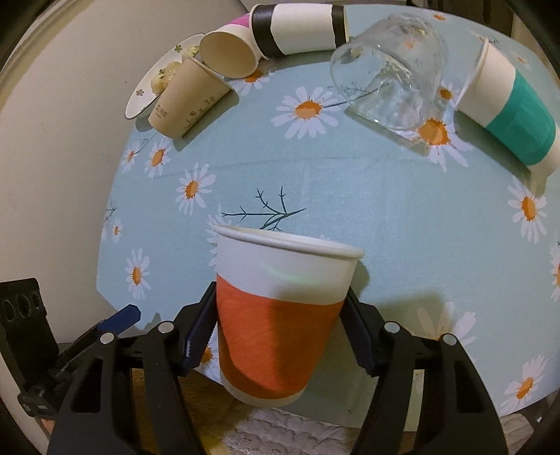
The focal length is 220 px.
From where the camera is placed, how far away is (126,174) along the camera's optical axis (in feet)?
0.93

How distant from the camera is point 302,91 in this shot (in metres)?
0.17

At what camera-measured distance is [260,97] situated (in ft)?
0.62

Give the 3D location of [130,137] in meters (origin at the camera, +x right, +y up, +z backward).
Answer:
(-0.286, 0.185, -0.315)

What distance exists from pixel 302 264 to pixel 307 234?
0.07 metres

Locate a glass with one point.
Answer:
(389, 70)

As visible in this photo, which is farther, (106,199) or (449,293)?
(106,199)

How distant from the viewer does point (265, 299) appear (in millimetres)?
77

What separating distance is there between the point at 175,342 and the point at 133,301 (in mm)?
214

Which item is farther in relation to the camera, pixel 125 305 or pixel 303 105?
pixel 125 305

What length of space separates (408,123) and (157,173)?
10.86 inches

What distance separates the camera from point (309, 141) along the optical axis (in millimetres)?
157

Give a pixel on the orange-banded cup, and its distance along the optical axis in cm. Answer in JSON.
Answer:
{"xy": [280, 315], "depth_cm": 7.7}

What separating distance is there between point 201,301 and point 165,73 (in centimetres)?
37.6

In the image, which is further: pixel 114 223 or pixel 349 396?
pixel 114 223

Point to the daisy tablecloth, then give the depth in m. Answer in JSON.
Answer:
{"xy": [385, 196], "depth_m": 0.127}

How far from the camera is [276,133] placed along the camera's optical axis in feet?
0.56

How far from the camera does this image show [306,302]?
0.252 ft

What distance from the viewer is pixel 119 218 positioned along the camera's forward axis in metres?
0.27

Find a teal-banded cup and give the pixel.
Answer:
(511, 108)

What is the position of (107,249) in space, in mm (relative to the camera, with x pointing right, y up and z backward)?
(-283, -28, -274)
